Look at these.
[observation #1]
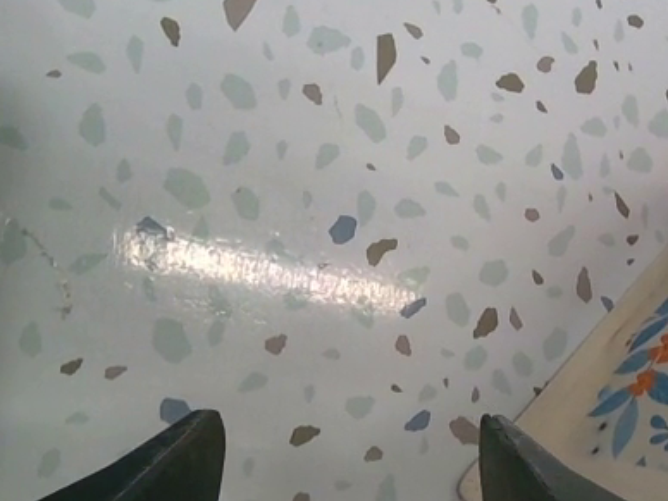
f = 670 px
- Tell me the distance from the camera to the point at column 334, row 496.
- approximately 313 mm
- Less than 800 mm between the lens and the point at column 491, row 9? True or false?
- true
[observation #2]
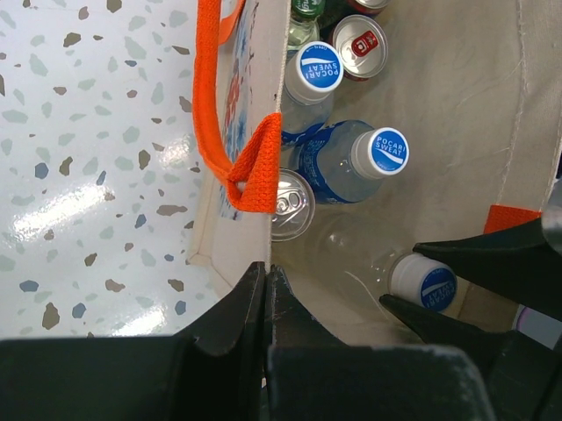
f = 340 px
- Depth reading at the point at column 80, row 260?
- approximately 346 mm
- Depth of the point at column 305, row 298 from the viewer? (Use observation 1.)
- approximately 317 mm
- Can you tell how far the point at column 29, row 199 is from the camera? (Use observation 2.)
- approximately 332 mm
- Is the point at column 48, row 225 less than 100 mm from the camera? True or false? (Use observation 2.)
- false
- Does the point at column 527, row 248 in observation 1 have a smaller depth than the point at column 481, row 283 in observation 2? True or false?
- false
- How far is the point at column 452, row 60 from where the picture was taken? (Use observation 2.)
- approximately 259 mm
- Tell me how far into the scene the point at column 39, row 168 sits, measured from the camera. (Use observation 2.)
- approximately 333 mm
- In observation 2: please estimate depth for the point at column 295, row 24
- approximately 243 mm
